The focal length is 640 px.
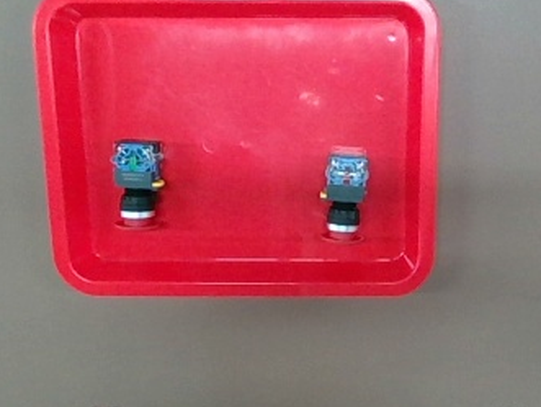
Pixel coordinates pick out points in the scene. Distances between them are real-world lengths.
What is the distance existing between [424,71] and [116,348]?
1.252 ft

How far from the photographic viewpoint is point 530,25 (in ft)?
1.684

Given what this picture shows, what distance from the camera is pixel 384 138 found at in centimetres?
54.7

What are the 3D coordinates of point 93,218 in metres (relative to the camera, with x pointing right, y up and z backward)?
(-0.156, -0.013, -0.594)

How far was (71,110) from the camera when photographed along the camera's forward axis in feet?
1.838

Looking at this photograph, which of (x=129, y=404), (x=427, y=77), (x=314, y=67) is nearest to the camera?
(x=427, y=77)

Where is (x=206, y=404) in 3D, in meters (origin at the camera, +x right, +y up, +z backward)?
(-0.059, -0.192, -0.624)

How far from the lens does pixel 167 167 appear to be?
576mm

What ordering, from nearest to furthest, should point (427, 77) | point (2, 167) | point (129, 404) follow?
point (427, 77) → point (2, 167) → point (129, 404)

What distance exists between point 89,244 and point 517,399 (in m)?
0.426

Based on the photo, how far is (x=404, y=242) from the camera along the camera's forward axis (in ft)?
1.847

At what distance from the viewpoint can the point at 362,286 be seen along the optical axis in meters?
0.553

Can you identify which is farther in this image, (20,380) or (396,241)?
(20,380)

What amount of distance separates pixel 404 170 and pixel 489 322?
6.56 inches

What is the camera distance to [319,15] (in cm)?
52.8

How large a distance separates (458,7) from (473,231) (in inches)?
7.79

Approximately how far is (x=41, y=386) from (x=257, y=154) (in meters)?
0.309

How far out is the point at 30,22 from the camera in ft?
1.843

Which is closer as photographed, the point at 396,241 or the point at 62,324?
the point at 396,241

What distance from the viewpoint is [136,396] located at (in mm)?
631

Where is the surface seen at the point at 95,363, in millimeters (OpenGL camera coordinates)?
(-163, -151, -628)

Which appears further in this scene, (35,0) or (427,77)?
(35,0)

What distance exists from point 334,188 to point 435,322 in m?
0.168
